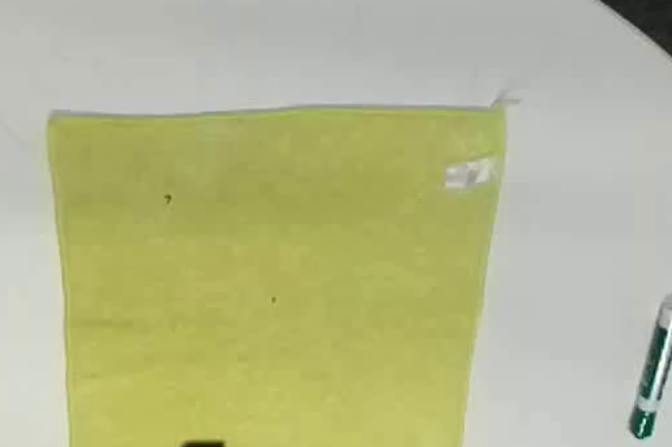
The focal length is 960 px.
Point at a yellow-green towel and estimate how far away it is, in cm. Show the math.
Location: (274, 232)
Edges: (65, 327), (476, 318)
Apparent size = √((476 - 65)² + (327 - 318)²) = 411 px
Physical size ≈ 31.3 cm
Distance from the camera = focal length × physical size / apparent size = 960 × 31.3 / 411 = 73.1 cm
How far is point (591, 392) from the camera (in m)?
0.788
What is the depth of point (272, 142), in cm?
66.1
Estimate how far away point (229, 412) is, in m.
0.758
